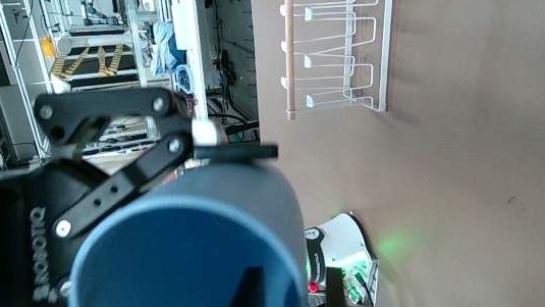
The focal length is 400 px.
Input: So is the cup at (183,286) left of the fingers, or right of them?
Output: That's left.
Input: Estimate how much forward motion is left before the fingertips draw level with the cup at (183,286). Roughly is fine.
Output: The cup at (183,286) is 10 mm ahead.
